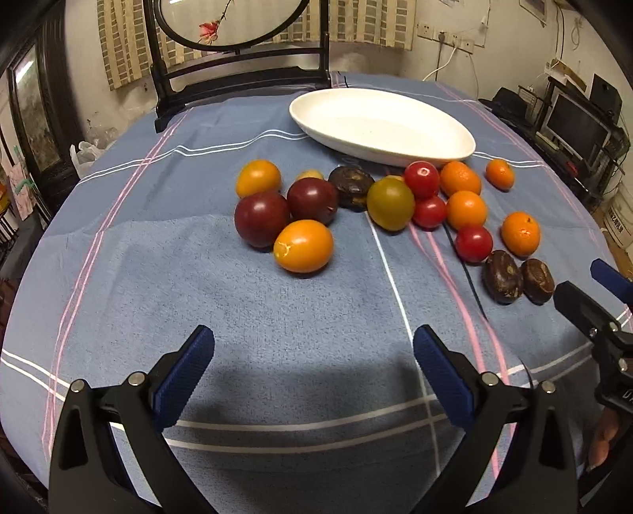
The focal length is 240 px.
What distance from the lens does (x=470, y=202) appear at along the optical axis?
16.8 cm

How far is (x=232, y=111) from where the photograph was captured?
1.192 feet

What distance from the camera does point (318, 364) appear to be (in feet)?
0.42

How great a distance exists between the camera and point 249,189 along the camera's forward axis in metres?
0.19

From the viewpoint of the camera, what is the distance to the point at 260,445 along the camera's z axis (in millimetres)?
100

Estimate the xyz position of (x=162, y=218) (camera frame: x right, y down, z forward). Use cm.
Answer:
(-14.5, -4.0, 20.0)

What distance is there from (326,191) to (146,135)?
1.362 feet

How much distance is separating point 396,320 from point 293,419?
8.5 centimetres

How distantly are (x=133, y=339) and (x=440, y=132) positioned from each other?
17.48 inches

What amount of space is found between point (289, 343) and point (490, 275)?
0.15 meters

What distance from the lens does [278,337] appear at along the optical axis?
0.14 m

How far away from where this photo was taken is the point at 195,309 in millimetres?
148

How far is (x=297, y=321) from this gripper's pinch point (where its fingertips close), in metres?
0.02

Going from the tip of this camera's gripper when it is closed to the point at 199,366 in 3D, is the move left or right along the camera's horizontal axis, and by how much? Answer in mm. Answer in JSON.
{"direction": "left", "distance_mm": 48}

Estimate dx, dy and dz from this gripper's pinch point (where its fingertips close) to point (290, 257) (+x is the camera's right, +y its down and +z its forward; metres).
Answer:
(-0.013, -0.036, 0.015)

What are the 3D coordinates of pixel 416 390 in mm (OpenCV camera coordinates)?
(59, 74, 115)

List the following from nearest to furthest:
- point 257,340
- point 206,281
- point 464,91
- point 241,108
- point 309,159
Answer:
point 257,340
point 206,281
point 309,159
point 241,108
point 464,91

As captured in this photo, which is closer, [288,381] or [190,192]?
[288,381]

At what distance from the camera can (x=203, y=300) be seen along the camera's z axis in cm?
15.3

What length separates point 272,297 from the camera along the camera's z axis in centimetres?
15.5

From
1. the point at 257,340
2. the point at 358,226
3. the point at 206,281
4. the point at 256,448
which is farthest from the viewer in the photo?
the point at 358,226

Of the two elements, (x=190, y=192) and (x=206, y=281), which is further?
(x=190, y=192)

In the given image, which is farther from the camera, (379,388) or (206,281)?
(206,281)

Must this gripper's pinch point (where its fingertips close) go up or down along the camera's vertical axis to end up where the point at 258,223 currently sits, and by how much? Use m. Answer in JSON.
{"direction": "up", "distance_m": 0.059}

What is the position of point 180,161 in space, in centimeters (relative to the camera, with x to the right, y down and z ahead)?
(-17.1, -12.8, 26.3)

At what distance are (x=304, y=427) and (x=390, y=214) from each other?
0.496 ft

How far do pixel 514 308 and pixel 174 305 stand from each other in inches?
10.13
